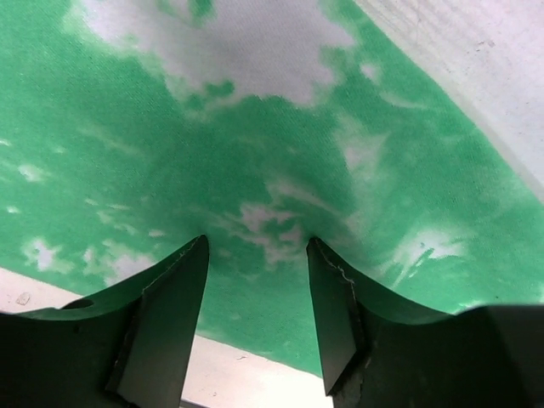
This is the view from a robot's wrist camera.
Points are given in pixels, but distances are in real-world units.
Distance (the spot at pixel 302,295, the spot at pixel 252,116) ... 3.8 in
the spot at pixel 302,295 z distance from camera ... 6.6 in
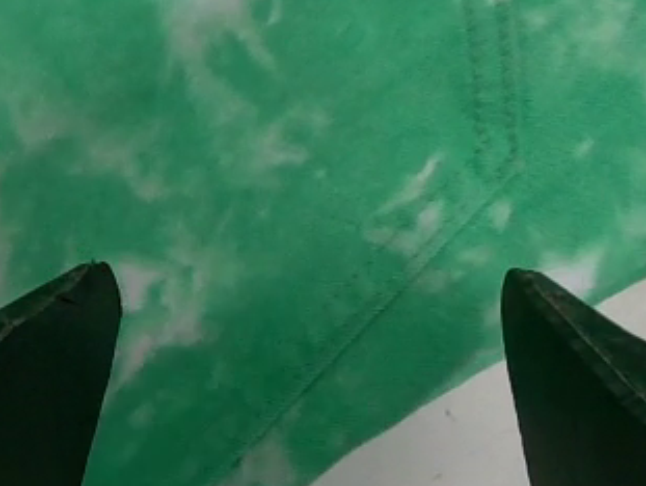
Distance (the spot at pixel 102,28, the spot at pixel 555,73) ... 3.6 in
the spot at pixel 102,28 z distance from camera ... 6.0 in
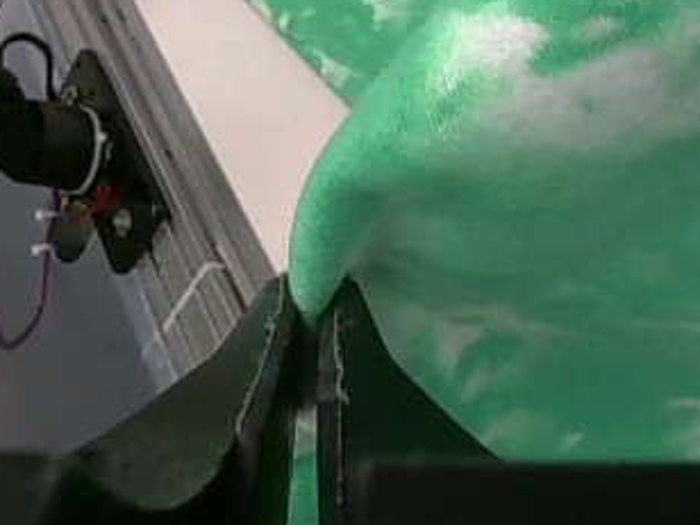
Distance (the spot at pixel 160,385, the spot at pixel 328,42) ... 10.2 in
the spot at pixel 223,173 z distance from camera ... 22.3 in
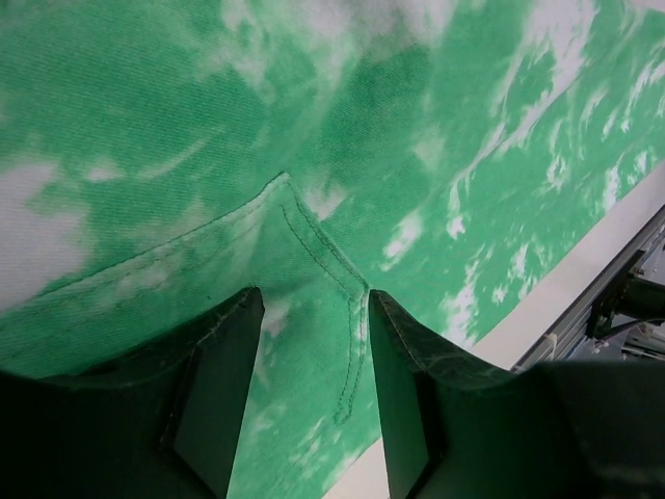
Distance (the spot at pixel 617,218, the spot at pixel 333,383) ... 17.7 in
the spot at pixel 300,278 z distance from camera ... 5.9 in
